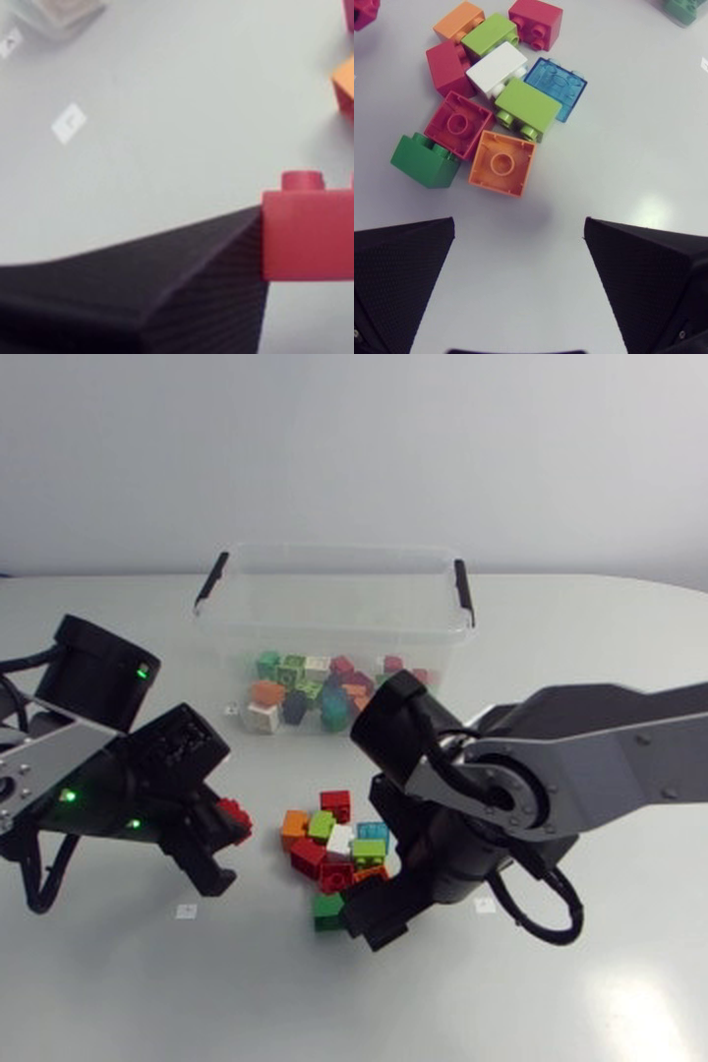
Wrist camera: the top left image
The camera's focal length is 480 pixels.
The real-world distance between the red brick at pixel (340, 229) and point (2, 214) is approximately 201 mm.
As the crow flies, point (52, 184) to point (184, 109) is 79 mm.
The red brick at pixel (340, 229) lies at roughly 96 mm from the camera.
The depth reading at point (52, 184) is 241 mm.
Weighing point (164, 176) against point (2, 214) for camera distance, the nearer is point (164, 176).
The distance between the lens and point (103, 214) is 224 mm.
